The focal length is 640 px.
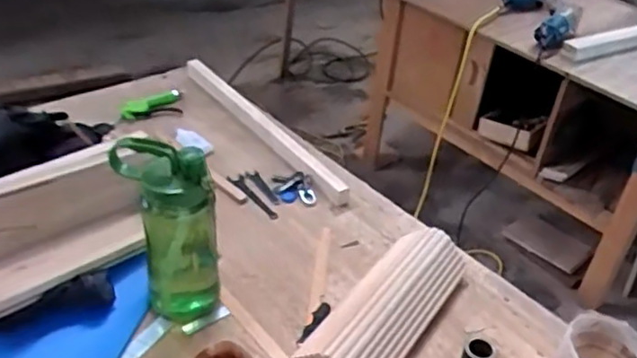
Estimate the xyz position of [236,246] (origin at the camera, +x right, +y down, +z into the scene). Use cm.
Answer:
(-13.4, 11.2, 107.5)

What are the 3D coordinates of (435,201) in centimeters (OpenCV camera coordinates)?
(46.0, 8.8, 250.6)

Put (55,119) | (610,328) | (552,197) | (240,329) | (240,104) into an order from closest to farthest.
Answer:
1. (610,328)
2. (240,329)
3. (55,119)
4. (240,104)
5. (552,197)

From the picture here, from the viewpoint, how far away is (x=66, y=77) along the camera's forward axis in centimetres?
236.2

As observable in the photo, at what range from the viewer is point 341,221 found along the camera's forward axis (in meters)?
1.15

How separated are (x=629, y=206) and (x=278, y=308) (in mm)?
1356

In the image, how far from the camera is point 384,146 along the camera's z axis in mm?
2661

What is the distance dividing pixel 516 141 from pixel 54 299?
1.57 metres

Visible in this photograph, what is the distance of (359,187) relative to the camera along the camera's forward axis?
48.14 inches

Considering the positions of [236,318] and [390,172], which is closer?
[236,318]

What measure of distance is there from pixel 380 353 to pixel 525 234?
174.9 cm

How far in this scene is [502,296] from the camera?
104.9 cm

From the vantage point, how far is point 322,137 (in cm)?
276.1

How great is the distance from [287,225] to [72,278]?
378mm

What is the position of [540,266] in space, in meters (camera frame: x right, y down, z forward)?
(0.789, 0.312, 2.237)

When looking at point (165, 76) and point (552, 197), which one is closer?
point (165, 76)

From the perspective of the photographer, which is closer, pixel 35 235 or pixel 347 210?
pixel 35 235

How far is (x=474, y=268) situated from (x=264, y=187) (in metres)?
0.40

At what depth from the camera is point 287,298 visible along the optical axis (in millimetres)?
992

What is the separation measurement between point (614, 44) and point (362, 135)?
109.8 cm

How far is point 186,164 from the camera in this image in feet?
2.66

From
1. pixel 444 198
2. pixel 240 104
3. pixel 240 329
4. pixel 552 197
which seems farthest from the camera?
pixel 444 198

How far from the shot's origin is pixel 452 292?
3.333 ft
